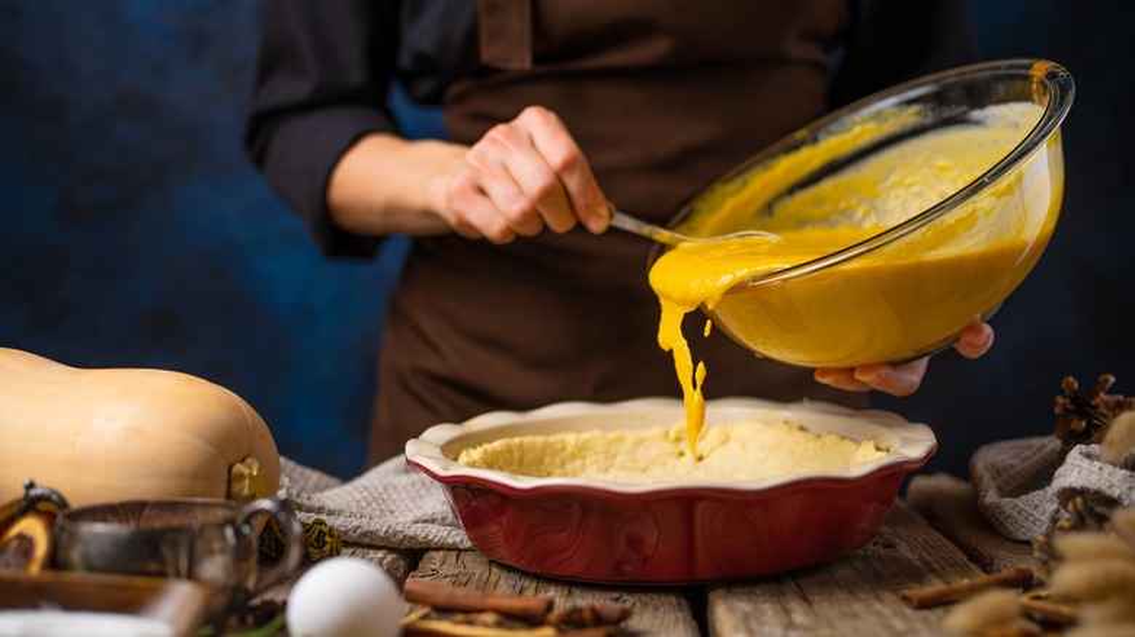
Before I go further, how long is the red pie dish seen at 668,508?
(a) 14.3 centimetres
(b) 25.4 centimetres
b
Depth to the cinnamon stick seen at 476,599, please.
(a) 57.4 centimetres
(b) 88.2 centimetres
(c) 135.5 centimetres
b
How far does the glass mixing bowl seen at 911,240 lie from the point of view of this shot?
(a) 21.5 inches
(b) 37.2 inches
b
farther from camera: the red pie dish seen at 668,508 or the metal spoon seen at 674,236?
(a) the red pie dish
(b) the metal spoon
b
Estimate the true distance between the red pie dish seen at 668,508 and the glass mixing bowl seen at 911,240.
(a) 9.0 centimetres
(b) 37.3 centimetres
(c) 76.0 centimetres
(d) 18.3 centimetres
d
